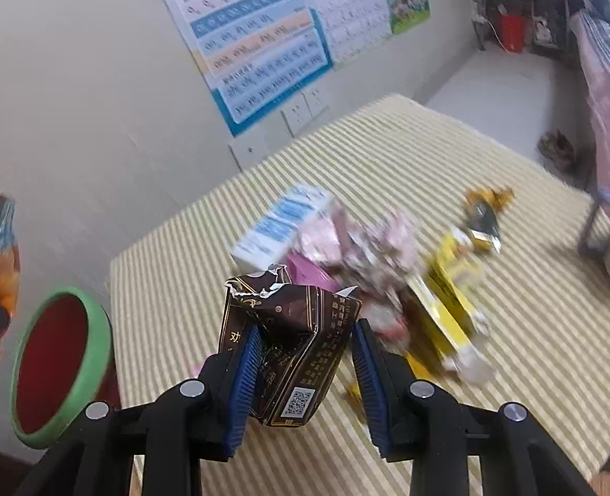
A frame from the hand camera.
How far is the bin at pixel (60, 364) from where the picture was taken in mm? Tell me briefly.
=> About 383 millimetres.
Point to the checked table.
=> (539, 369)
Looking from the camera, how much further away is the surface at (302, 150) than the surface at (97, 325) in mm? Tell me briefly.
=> by 129 millimetres
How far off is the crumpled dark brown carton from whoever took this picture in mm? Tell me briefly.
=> Around 112 millimetres.
